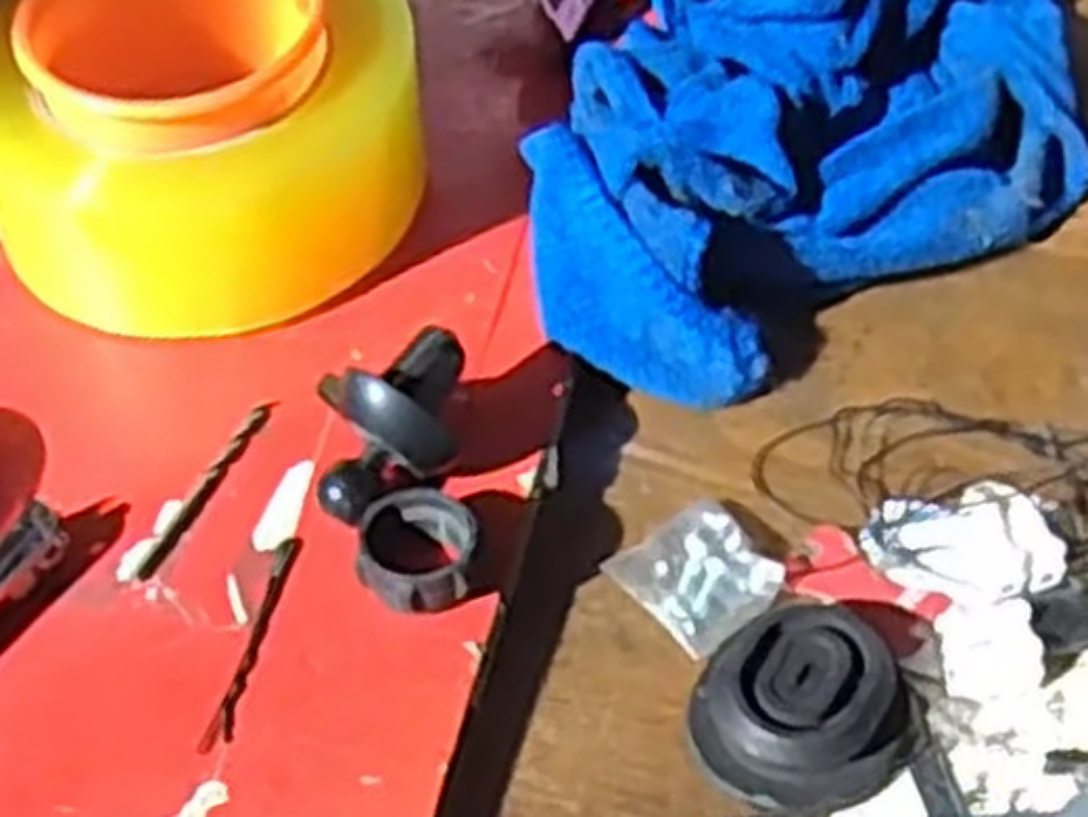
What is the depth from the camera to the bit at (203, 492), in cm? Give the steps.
Opposite edges: (265, 403), (136, 580)
Real size parallel to the image plane ≈ 5.3 cm
Apparent size = sqrt((265 - 136)^2 + (580 - 403)^2) = 219 px
Focal length ≈ 1560 px
Depth = focal length * real size / apparent size = 1560 * 5.3 / 219 = 37.8 cm
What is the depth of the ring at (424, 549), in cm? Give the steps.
Opposite edges: (418, 485), (418, 613)
Real size parallel to the image plane ≈ 2.9 cm
Apparent size = 613 - 485 = 128 px
Depth = focal length * real size / apparent size = 1560 * 2.9 / 128 = 35.3 cm
